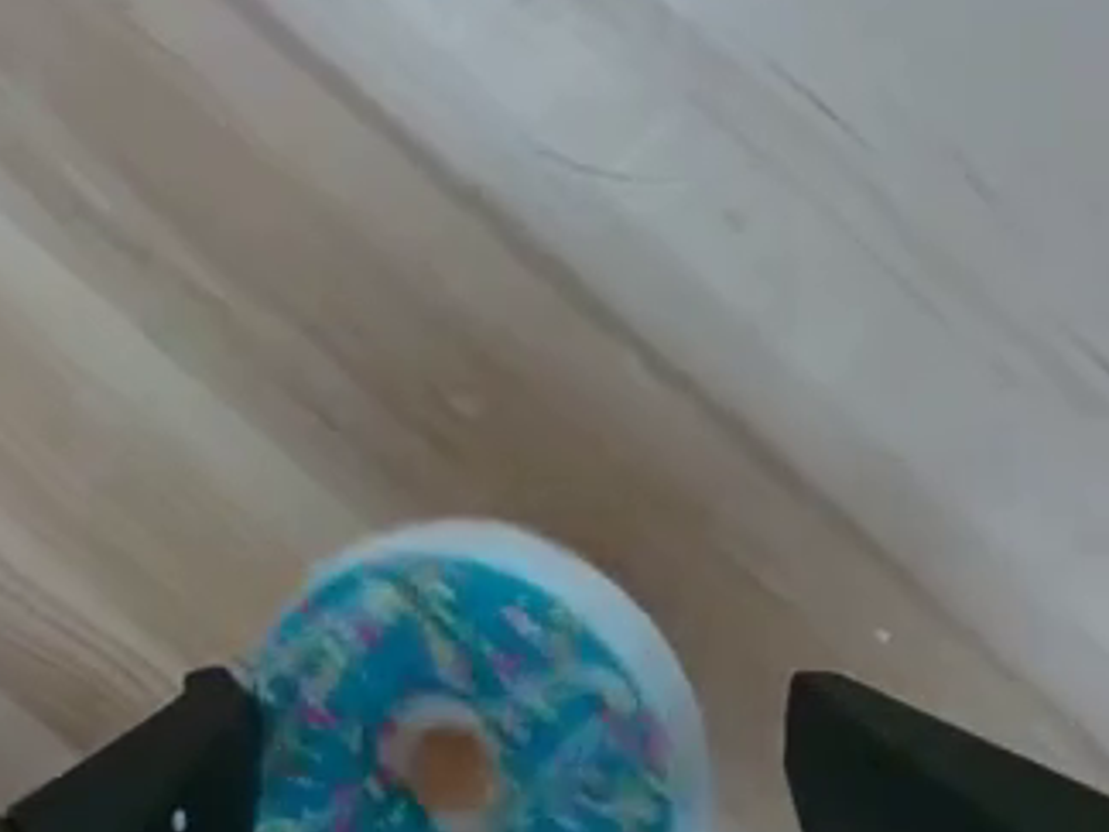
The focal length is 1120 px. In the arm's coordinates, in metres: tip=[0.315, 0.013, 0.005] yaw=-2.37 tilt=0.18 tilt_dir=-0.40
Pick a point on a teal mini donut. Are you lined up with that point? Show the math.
Teal mini donut: at (467, 765)
Spot straight below the gripper: (529, 712)
Error right in the image: about -0.006 m
Error up in the image: about -0.001 m
Image right, in the arm's axes = (cos(yaw), sin(yaw)) = (cos(-2.37), sin(-2.37)) = (-0.717, -0.697)
Image up, in the arm's axes = (-sin(yaw), cos(yaw)) = (0.697, -0.717)
Move = error right * image right + error up * image up = -0.006 * (-0.717, -0.697) + (-0.001) * (0.697, -0.717) = (0.004, 0.005) m
Goal = tip + move = (0.315, 0.013) + (0.004, 0.005) = (0.319, 0.018) m
Distance to move = sqrt(0.004^2 + 0.005^2) = 0.006 m
Lined up (within 0.02 m)? 0.006 < 0.02, so yes
